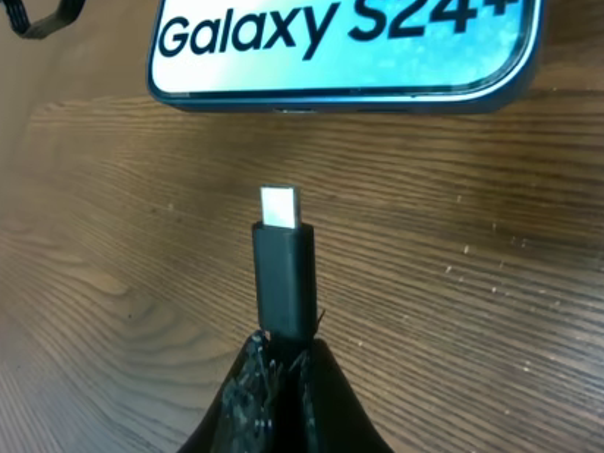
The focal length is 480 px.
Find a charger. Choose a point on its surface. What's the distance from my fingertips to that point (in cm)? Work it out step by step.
Where the fingertips would meet: pixel (298, 361), depth: about 9.5 cm
Charger: pixel (285, 277), depth: about 8.5 cm
Ahead = object depth - fingertip depth = 8.5 - 9.5 = -1.0 cm
Right of the fingertips: about -0.2 cm
Down from the fingertips: about -1.9 cm
Total distance = sqrt(ahead^2 + right^2 + down^2) = sqrt((-1.0)^2 + (-0.2)^2 + (-1.9)^2) = 2.2 cm
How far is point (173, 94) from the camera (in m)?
0.093
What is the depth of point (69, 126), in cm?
54.9
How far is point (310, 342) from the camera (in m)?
0.085
